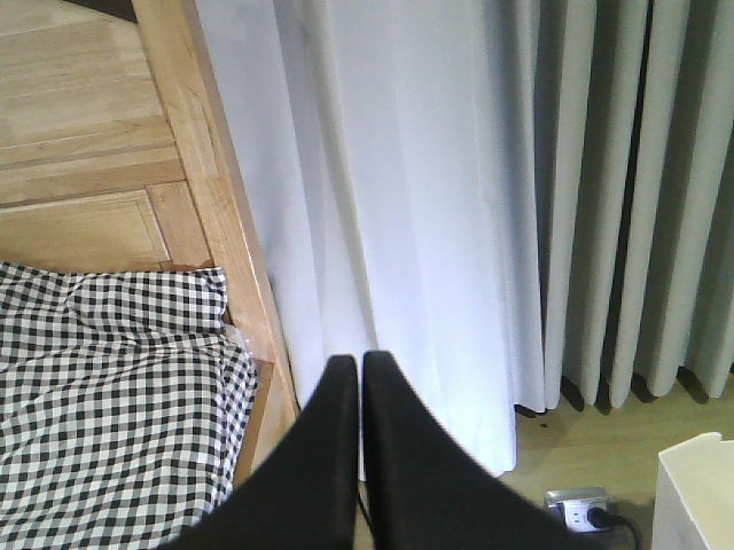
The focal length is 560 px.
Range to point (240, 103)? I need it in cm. 90.7 cm
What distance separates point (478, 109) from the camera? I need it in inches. 34.2 in
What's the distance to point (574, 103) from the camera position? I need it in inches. 37.4 in
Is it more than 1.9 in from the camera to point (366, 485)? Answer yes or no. Yes
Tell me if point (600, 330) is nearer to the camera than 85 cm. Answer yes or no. No
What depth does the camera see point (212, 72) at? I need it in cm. 80.2 cm
